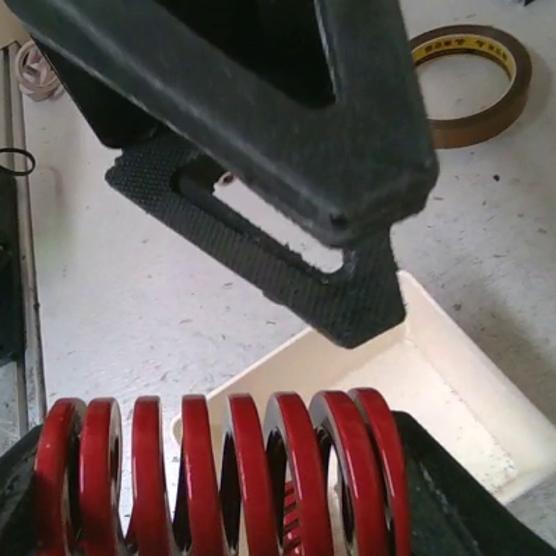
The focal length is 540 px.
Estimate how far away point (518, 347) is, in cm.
29.6
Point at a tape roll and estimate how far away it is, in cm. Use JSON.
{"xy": [492, 44], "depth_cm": 38.0}
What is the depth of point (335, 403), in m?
0.089
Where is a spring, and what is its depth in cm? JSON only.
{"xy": [78, 527], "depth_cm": 8.2}
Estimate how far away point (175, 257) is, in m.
0.406
